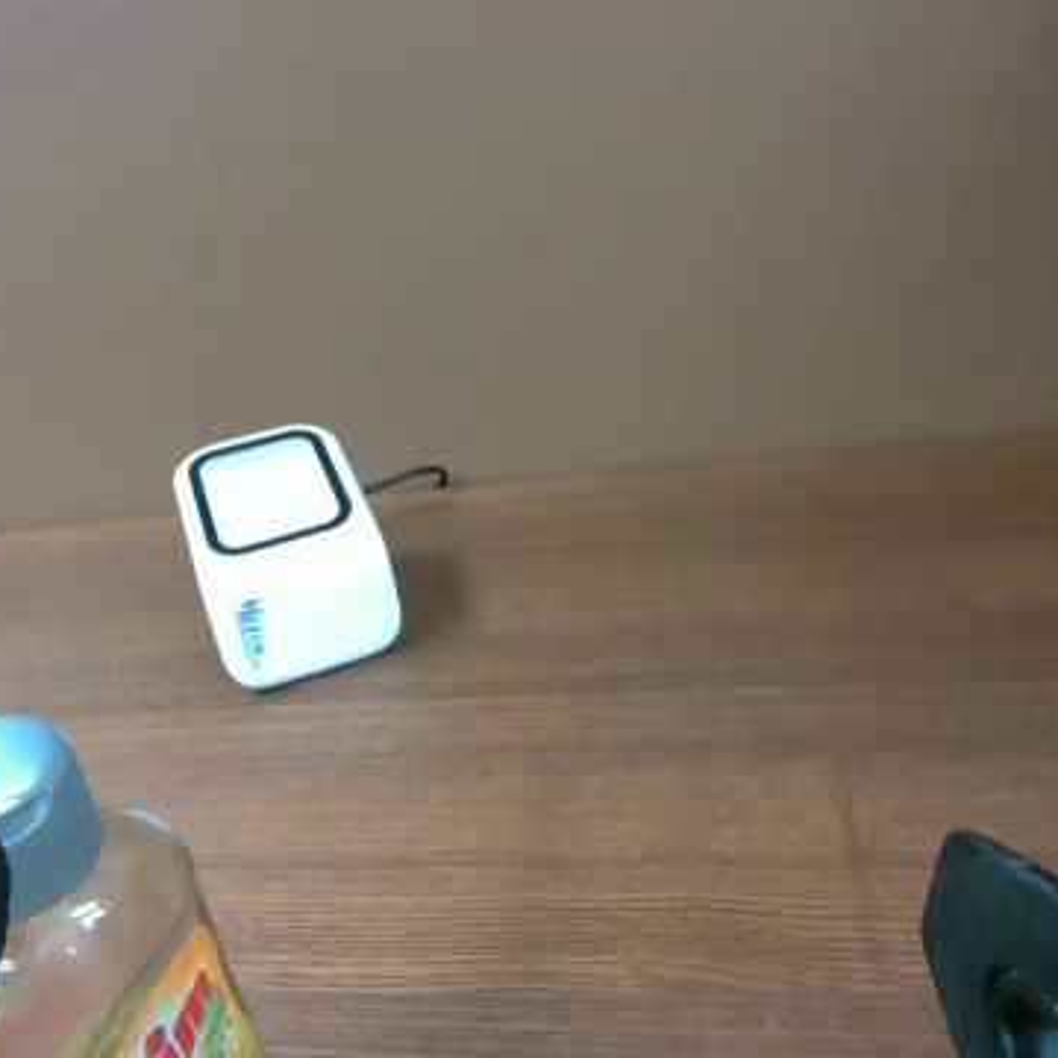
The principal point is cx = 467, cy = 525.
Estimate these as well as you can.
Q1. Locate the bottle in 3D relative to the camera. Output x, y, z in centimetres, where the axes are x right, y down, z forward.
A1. (-6.3, 8.2, 16.9)

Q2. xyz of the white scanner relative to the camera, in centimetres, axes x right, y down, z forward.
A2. (-8.4, 1.4, 45.1)

